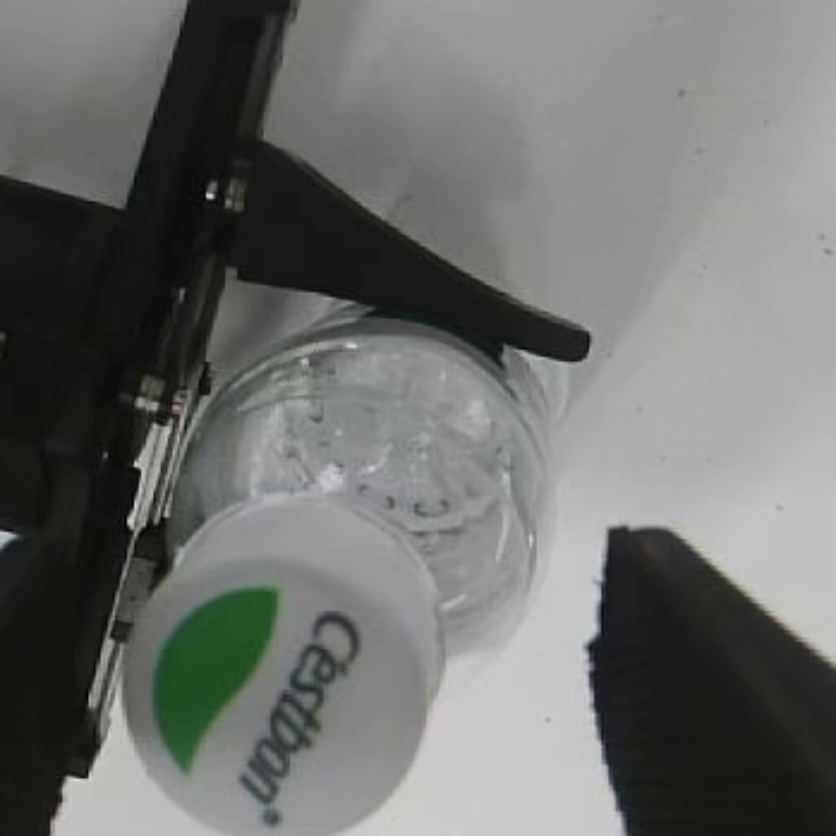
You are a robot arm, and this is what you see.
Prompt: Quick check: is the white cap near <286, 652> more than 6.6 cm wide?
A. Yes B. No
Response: B

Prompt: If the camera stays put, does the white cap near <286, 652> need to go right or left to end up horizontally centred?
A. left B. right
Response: B

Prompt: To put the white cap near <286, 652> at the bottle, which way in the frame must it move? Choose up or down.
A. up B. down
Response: A

